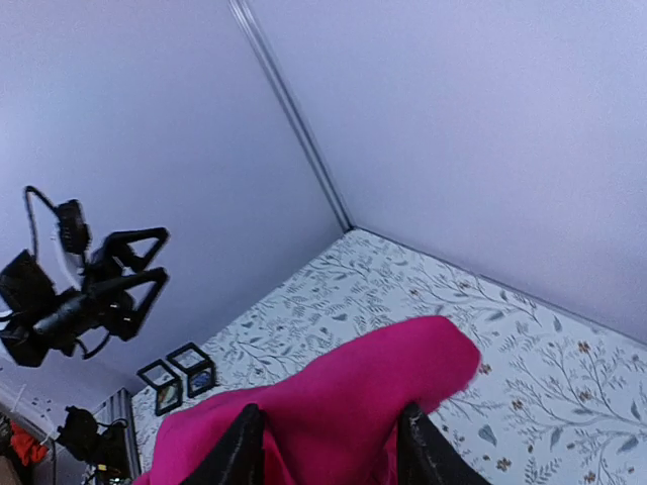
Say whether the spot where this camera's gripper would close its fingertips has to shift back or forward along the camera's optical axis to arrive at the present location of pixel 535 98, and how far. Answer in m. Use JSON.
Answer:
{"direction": "forward", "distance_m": 0.210}

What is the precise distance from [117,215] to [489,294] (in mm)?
721

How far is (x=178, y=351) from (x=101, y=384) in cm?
27.1

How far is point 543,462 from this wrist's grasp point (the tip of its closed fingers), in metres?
0.37

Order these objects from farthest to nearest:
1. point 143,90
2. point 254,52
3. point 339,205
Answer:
1. point 339,205
2. point 254,52
3. point 143,90

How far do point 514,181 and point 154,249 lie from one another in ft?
1.55

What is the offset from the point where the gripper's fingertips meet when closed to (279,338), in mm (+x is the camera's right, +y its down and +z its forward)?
(-91, 139, 558)

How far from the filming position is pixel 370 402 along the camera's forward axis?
90 millimetres

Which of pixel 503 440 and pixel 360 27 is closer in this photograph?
pixel 503 440

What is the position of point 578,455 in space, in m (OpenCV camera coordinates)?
(0.287, 0.243, 0.264)

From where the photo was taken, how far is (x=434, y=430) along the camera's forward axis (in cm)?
7.2

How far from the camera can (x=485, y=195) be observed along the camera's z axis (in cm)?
46.0

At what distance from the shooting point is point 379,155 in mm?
620

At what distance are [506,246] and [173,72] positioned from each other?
70.2 centimetres

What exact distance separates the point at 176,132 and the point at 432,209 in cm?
52.8

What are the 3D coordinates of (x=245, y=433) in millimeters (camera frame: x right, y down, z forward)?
(-20, 48, 75)

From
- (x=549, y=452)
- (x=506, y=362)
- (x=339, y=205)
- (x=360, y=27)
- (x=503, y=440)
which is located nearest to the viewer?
(x=549, y=452)

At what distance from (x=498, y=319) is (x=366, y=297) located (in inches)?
10.06

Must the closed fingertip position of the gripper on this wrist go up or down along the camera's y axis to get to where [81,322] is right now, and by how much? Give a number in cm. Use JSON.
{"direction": "down", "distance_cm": 4.0}

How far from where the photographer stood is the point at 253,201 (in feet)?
2.55

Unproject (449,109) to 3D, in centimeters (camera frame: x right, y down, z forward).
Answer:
(16.6, -17.6, 42.0)

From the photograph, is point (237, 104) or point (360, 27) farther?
point (237, 104)

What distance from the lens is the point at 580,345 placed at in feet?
1.21

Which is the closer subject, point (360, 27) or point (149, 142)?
point (360, 27)

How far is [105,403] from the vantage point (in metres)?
0.68

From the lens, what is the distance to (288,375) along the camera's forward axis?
567 mm

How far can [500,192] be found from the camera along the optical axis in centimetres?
43.2
